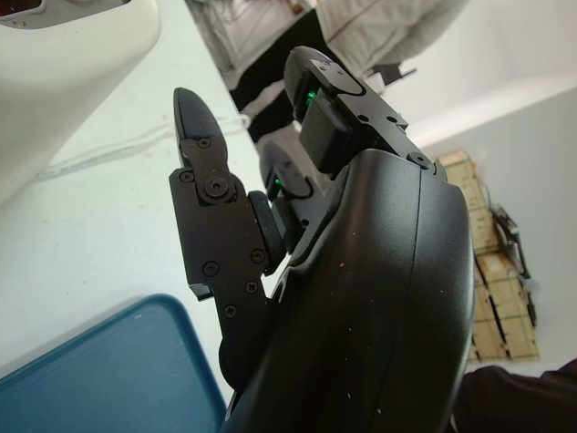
distance camera the point at (221, 34)
A: 3.8 feet
B: 7.6 feet
C: 15.5 feet
B
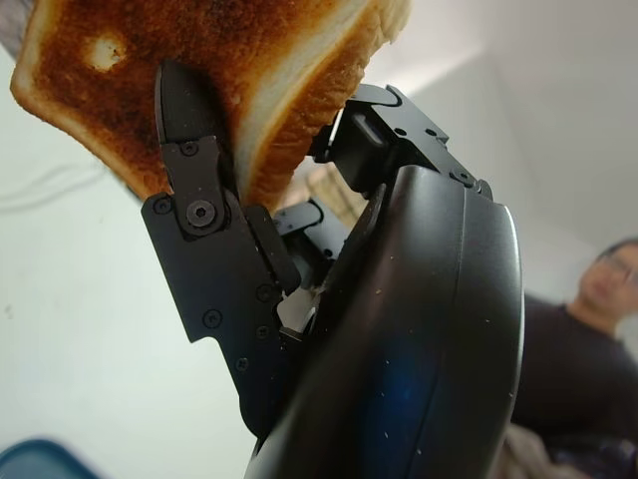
distance camera the point at (138, 304)
A: 1.1 feet
B: 2.1 feet
A
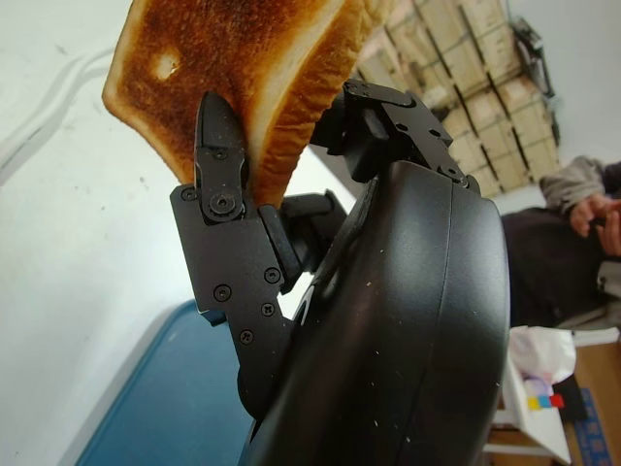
distance camera the point at (500, 119)
A: 7.6 feet
B: 4.3 feet
A
